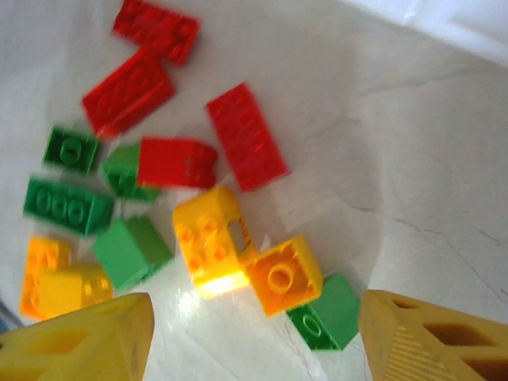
Q1. Treating the picture as a map oriented with north at the top, which is further south: the red lego at pixel (256, 162) or the orange lego at pixel (284, 274)?
A1. The orange lego.

Q2. Suppose the wrist-camera picture is spun 180 degrees. Of the green lego at pixel (325, 321) or the red lego at pixel (256, 162), which ends up closer to the image's top?
A2. The green lego.

